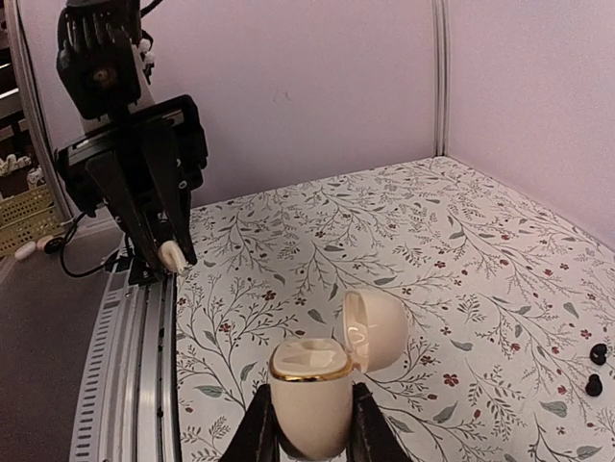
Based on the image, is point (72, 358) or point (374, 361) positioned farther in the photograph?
point (72, 358)

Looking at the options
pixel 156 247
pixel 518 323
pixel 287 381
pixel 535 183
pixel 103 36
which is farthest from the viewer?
pixel 535 183

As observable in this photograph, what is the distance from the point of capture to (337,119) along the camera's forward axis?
781 mm

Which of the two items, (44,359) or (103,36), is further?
(44,359)

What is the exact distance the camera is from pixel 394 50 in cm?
73.5

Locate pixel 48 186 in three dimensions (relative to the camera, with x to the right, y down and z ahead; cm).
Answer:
(-61.8, -10.1, 60.5)

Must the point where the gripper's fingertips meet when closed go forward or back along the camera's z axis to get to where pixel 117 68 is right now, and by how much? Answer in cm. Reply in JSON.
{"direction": "forward", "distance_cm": 2.8}

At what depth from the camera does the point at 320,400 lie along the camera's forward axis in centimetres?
6.8

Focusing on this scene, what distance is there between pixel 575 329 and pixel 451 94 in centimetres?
69.7

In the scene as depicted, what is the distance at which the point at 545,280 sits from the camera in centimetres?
38.6

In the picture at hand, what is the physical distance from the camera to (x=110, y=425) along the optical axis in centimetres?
26.3

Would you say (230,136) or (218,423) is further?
(230,136)

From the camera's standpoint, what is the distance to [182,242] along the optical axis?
163 millimetres

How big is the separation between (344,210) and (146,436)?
0.501 meters

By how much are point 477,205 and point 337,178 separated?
0.327 meters

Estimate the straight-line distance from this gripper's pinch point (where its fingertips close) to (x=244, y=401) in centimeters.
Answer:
24.7

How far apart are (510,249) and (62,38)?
1.885ft

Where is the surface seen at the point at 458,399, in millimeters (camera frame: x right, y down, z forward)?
(148, 168, 269)

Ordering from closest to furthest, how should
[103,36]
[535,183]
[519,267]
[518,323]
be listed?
[103,36] < [518,323] < [519,267] < [535,183]

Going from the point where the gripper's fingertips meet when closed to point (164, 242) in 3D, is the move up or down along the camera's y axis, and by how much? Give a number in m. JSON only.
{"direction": "up", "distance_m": 0.045}

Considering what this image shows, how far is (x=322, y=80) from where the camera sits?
72.2 cm

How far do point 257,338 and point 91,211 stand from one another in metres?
0.243

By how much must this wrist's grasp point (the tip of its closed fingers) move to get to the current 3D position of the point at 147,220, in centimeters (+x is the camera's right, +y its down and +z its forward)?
(-9.1, -5.7, 7.5)

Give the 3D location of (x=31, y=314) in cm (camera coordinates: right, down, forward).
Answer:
(-48.8, 15.0, 41.9)

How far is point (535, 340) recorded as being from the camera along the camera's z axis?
306 mm

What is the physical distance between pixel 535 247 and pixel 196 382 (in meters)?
0.535

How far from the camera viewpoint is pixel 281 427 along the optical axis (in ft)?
0.237
